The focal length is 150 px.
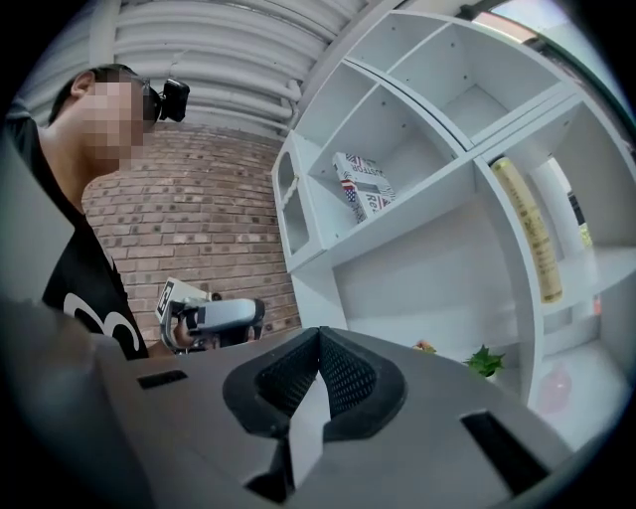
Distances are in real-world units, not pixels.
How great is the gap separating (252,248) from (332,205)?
0.46 meters

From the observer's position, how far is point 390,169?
49.6 centimetres

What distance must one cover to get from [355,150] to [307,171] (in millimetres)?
192

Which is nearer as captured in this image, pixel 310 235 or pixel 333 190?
pixel 310 235

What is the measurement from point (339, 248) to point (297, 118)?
1244mm

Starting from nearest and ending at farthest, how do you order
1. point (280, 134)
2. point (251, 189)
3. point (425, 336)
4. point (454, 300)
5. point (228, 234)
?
1. point (454, 300)
2. point (425, 336)
3. point (228, 234)
4. point (251, 189)
5. point (280, 134)

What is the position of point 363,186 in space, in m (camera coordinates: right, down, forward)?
(0.121, -0.193, 0.389)

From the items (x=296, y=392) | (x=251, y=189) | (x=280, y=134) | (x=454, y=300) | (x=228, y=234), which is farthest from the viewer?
(x=280, y=134)

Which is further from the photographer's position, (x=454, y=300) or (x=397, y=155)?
(x=397, y=155)

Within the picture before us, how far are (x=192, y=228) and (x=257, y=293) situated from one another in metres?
0.46

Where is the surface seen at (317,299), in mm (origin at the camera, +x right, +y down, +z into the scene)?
(-11, 212, 694)

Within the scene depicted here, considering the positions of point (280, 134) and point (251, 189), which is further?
point (280, 134)

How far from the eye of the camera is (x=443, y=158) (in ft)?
1.11

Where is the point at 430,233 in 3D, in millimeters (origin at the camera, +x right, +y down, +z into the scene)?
(372, -74, 433)

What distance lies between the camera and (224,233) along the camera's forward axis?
67.7 cm

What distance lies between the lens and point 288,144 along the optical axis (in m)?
0.62

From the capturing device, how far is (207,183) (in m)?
0.69

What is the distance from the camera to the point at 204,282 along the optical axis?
1.832 ft

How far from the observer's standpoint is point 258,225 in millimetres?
800

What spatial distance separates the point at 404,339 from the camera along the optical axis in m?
0.50

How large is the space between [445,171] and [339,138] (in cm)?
35.5

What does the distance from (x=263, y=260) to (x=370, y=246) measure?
0.53 m

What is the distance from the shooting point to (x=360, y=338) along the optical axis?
0.289 ft
